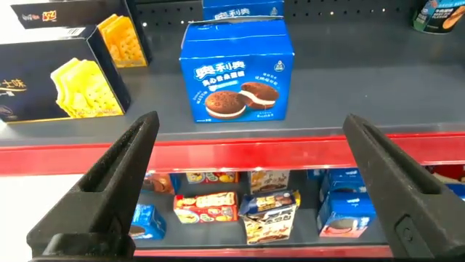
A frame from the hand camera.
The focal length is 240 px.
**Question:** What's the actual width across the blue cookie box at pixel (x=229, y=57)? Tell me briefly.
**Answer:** About 4.0 inches, judging by the image.

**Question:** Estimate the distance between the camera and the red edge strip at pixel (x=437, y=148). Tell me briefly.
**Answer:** Approximately 10.3 inches.

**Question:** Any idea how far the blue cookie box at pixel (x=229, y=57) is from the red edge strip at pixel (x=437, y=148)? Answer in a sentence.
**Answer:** The distance is about 9.9 inches.

